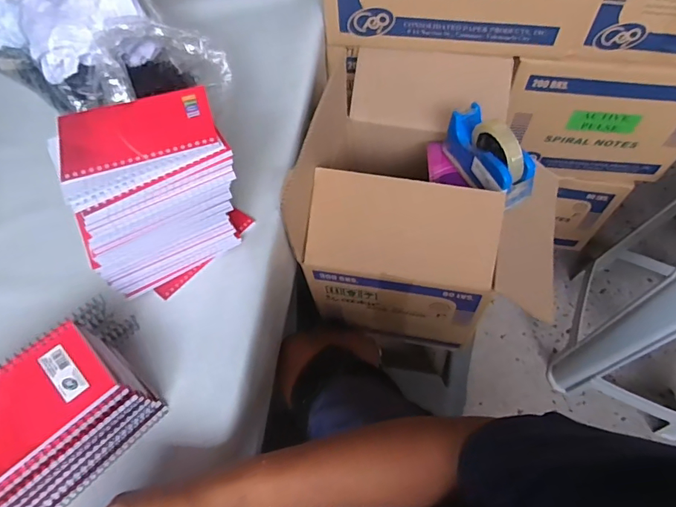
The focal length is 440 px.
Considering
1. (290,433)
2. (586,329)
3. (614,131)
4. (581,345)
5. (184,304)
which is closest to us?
(184,304)

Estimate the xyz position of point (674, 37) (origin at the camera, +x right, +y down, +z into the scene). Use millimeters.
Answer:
(562, -361, 684)

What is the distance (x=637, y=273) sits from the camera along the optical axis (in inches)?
51.26

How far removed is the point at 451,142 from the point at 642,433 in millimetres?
981

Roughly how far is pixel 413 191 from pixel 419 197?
0.036ft

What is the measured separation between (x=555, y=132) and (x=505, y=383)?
706 millimetres

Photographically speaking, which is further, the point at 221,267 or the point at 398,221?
the point at 398,221

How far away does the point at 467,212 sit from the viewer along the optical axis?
0.591m

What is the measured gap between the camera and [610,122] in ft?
2.687

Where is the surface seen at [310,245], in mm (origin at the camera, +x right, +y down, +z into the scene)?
(-37, -11, 654)

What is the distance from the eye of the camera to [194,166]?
0.414 m

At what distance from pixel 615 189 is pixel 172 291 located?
38.04 inches

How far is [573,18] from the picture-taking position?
670mm

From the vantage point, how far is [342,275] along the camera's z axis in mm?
664

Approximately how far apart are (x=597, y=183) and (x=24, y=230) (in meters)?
1.049

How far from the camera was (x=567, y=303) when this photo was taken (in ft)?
4.166

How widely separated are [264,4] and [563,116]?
607 mm

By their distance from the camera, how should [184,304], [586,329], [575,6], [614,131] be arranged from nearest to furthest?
[184,304] < [575,6] < [614,131] < [586,329]

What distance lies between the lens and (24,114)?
0.629 meters

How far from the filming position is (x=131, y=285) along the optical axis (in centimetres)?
49.2

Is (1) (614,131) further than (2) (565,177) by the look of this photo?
No

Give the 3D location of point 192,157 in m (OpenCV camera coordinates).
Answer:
(-0.126, -0.085, 0.411)

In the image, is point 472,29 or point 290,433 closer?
point 290,433
